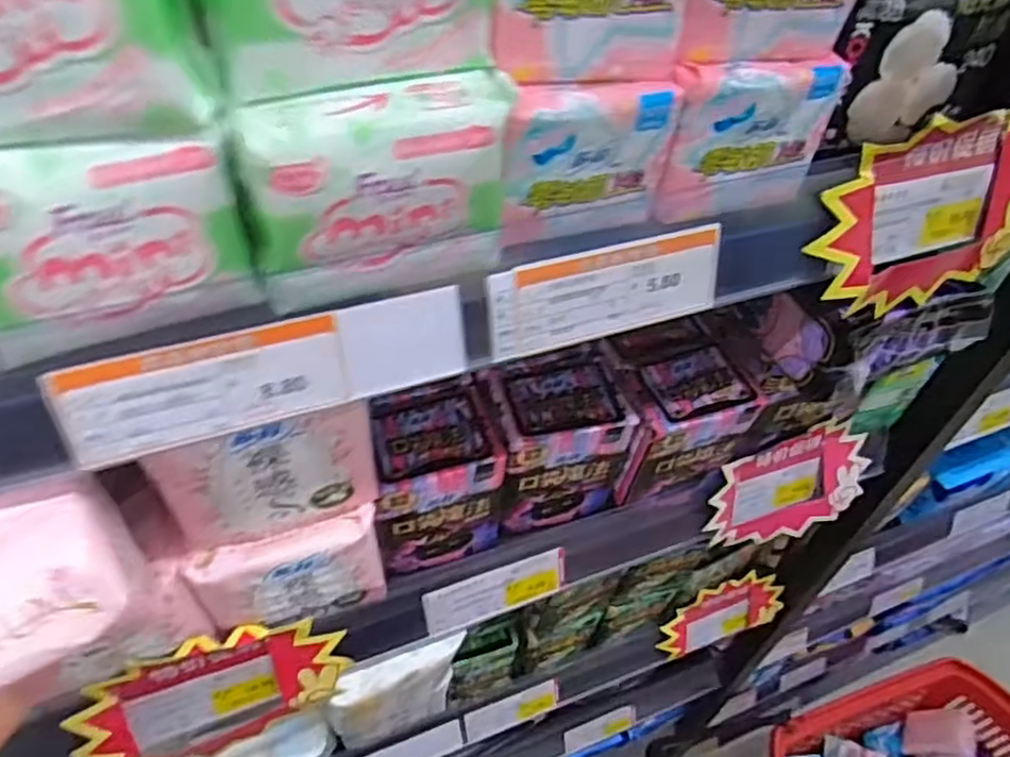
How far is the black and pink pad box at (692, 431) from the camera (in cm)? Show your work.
Edges: (716, 346), (617, 503)
True size ≈ 12.5 cm
Size in pixels = √((716 − 617)² + (503 − 346)²) = 186 px
Focal length ≈ 720 px
Distance from the camera = focal length × true size / size in pixels = 720 × 12.5 / 186 = 48.4 cm
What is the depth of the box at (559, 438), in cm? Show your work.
Edges: (552, 352), (578, 518)
True size ≈ 11.1 cm
Size in pixels = √((578 − 552)² + (518 − 352)²) = 168 px
Distance from the camera = focal length × true size / size in pixels = 720 × 11.1 / 168 = 47.6 cm
